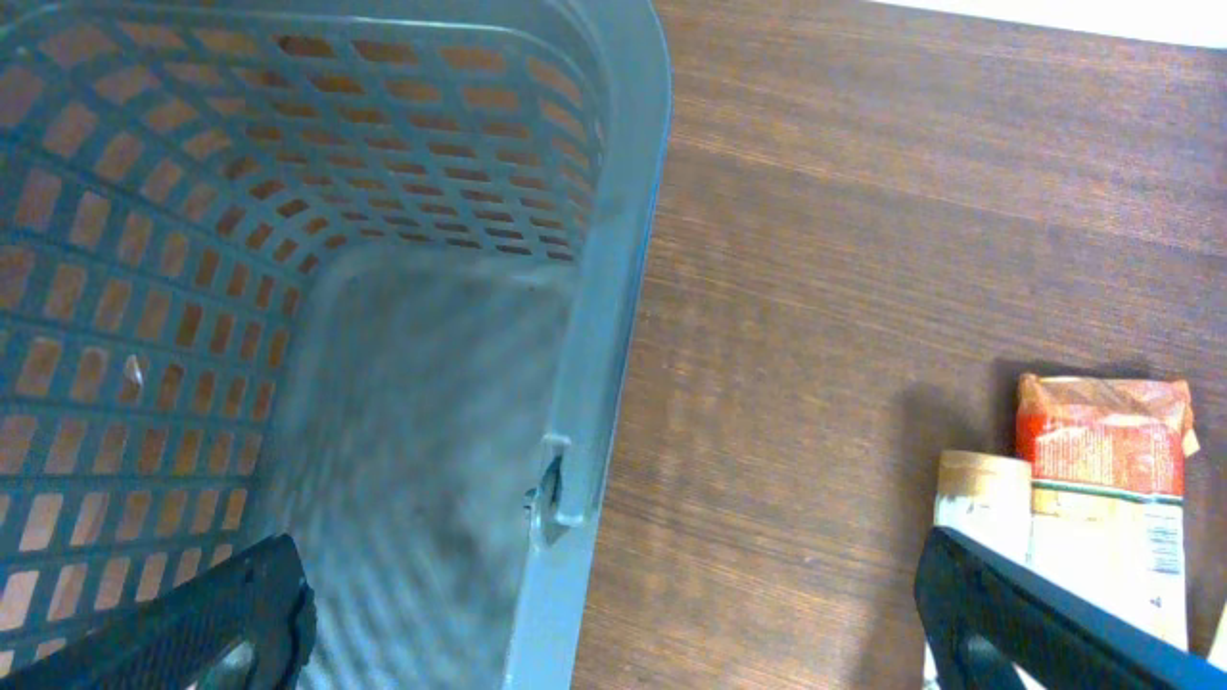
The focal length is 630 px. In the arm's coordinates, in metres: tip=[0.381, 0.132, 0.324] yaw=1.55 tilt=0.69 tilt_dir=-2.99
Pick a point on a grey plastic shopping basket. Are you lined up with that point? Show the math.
Grey plastic shopping basket: pixel (614, 288)
Spot straight below the gripper: (685, 506)
Error right in the picture ≈ -0.005 m
Error up in the picture ≈ 0.059 m
Picture right, in the arm's axes = (cos(yaw), sin(yaw)) = (cos(1.55), sin(1.55)) = (0.021, 1.000)
Picture up, in the arm's axes = (-sin(yaw), cos(yaw)) = (-1.000, 0.021)
Move = error right * picture right + error up * picture up = -0.005 * (0.021, 1.000) + 0.059 * (-1.000, 0.021) = (-0.059, -0.004) m
Target = tip + move = (0.381, 0.132) + (-0.059, -0.004) = (0.322, 0.128) m
Length of the move = sqrt((-0.059)^2 + (-0.004)^2) = 0.059 m
Lined up (within 0.02 m)? 0.059 >= 0.02, so no
